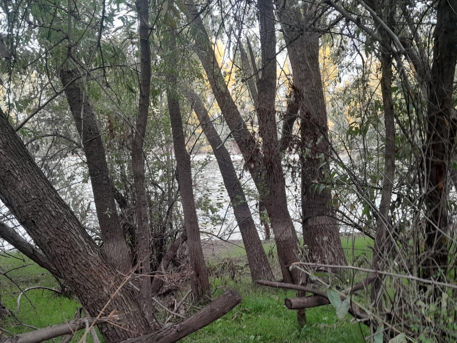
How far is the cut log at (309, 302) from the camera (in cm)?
339.6
